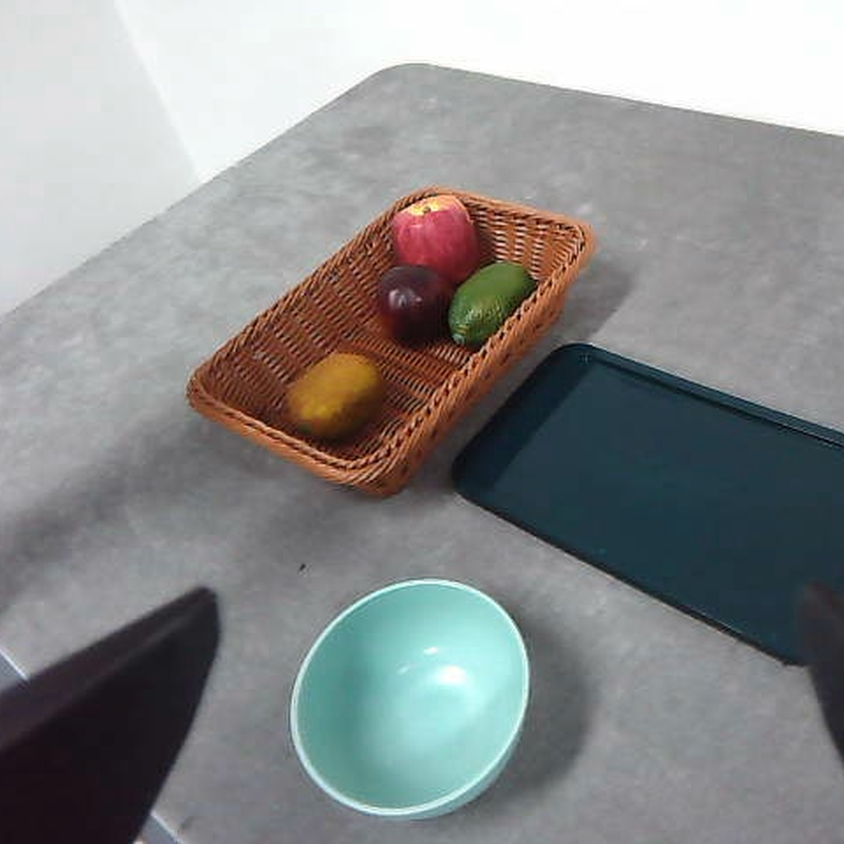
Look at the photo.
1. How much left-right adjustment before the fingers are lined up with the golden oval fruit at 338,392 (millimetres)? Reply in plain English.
In the left-right direction, the golden oval fruit at 338,392 is displaced from the claw by 119 millimetres to the left.
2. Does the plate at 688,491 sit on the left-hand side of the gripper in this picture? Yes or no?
No
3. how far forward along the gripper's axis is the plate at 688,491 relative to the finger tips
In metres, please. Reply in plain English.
Measured along the approach axis, the fingertips are short of the plate at 688,491 by 0.35 metres.
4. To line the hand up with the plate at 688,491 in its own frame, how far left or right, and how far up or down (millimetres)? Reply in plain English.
The sideways and vertical offset from the gripper's axis to the plate at 688,491 is 115 millimetres to the right and 155 millimetres down.
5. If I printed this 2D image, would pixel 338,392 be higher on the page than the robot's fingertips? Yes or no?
Yes.
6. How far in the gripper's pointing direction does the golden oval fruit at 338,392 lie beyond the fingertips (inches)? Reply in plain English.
For the fingertips to be even with the golden oval fruit at 338,392, the arm must advance 16 inches.
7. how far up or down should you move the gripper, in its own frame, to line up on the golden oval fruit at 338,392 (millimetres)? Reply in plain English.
The TCP, moving up or down in the gripper's frame to center on the golden oval fruit at 338,392, needs to go 111 millimetres down.
